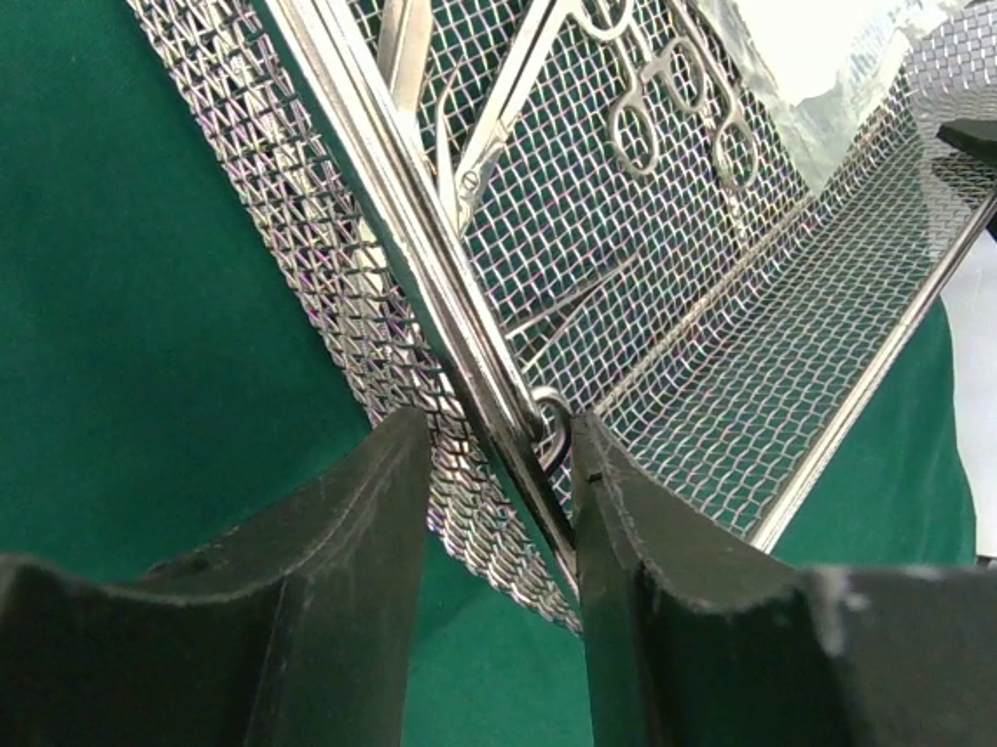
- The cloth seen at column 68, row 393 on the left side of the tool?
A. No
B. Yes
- B
